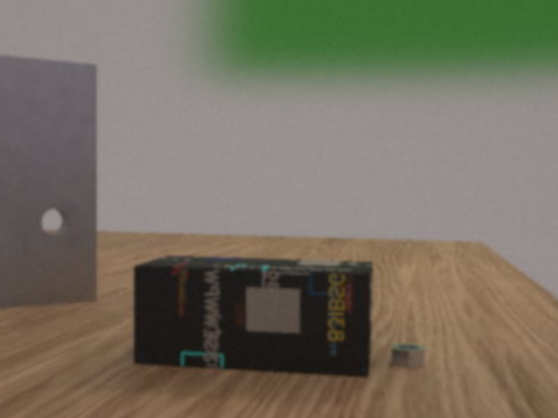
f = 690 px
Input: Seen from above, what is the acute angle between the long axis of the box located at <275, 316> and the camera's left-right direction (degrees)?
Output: 9
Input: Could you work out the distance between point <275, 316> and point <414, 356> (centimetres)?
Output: 6
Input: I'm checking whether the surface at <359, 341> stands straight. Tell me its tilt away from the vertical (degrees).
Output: 0
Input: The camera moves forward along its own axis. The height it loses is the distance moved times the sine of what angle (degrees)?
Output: 2
